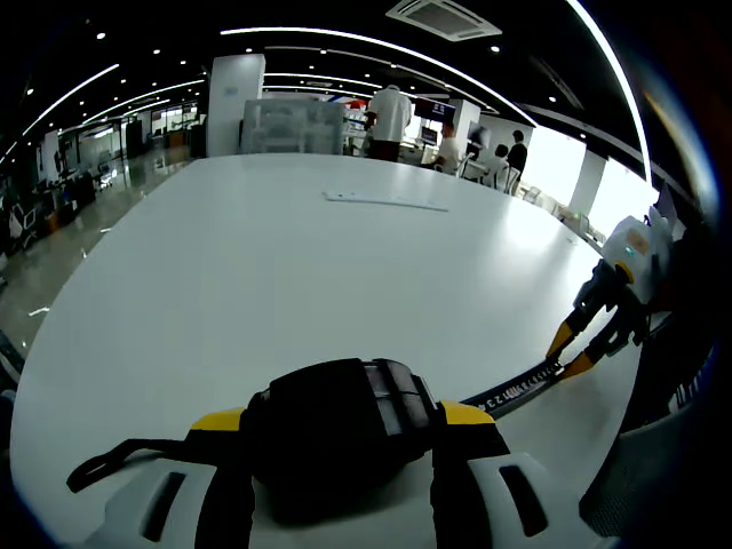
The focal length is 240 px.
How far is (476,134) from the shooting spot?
4286 mm

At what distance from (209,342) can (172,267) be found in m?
0.134

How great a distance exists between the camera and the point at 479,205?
0.571m

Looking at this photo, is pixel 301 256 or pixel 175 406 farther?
pixel 301 256

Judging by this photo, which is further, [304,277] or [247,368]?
[304,277]

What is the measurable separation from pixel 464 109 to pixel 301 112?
556.9 centimetres

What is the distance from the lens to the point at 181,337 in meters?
0.165

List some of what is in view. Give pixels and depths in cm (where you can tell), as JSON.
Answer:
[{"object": "tape measure", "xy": [337, 429], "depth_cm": 6.8}, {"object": "black strap", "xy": [104, 467]}]

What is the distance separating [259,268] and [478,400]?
0.245 meters

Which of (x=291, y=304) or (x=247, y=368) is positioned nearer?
(x=247, y=368)

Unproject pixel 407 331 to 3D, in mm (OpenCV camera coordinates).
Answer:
(45, 38, 208)

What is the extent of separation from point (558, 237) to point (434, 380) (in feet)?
2.453

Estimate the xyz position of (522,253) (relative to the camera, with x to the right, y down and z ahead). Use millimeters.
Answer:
(318, -67, 383)

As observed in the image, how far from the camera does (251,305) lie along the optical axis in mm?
205

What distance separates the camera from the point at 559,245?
1.645 ft

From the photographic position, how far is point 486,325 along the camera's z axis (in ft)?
0.737

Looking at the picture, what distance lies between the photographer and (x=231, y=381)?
149 millimetres

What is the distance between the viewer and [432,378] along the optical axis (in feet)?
0.573
